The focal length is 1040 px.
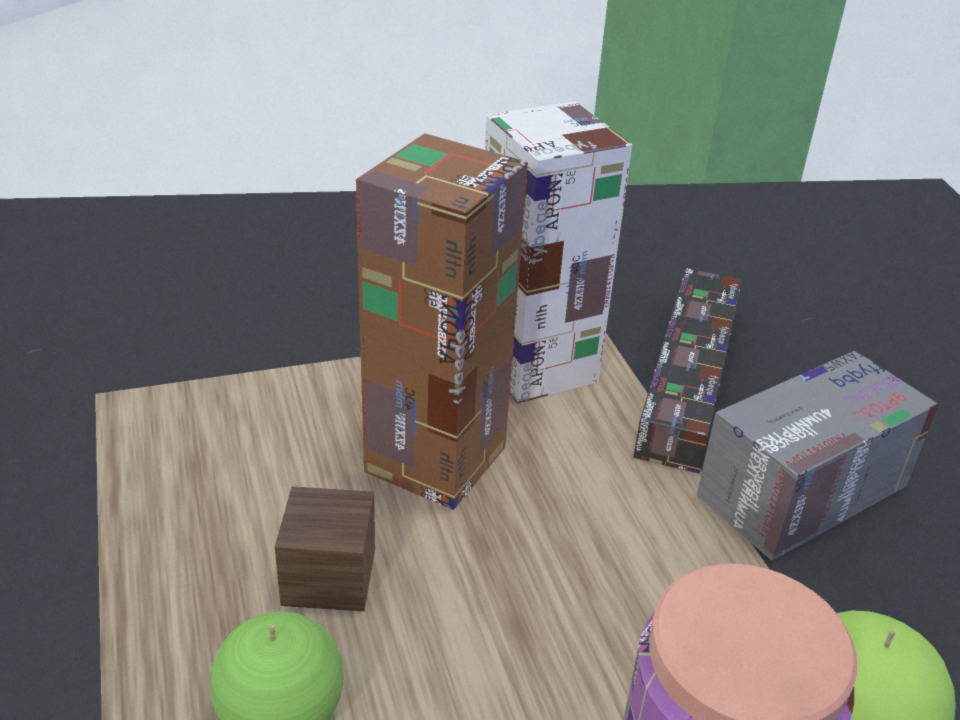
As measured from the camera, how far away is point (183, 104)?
9.940 feet

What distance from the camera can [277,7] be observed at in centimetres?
375.8

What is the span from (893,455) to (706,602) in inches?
11.93

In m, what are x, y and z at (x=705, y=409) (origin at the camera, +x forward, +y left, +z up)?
(0.711, -0.154, -0.034)

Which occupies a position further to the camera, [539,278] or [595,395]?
[595,395]

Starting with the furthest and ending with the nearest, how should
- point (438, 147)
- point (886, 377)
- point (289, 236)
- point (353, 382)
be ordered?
point (289, 236), point (353, 382), point (886, 377), point (438, 147)

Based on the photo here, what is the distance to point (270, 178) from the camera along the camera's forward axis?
267.9cm

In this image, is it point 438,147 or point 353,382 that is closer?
point 438,147

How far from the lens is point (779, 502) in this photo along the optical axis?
24.64 inches

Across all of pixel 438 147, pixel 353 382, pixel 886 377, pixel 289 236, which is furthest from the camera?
pixel 289 236

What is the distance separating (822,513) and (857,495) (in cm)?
3.4

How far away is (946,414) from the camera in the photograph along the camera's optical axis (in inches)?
30.60

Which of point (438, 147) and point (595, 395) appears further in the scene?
point (595, 395)

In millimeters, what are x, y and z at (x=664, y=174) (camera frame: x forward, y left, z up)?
(1773, -314, 316)

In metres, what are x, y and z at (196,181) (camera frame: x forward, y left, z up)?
(2.647, 0.721, 0.454)

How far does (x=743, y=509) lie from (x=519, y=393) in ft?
0.605

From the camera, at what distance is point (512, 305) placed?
2.122ft

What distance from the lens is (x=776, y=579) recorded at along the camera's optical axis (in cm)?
43.5

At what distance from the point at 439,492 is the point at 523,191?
0.659 ft

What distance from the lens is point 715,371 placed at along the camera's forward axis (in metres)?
0.747

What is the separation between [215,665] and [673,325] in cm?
43.1

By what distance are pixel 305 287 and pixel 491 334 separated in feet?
0.967

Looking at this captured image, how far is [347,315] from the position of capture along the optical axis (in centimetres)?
84.7
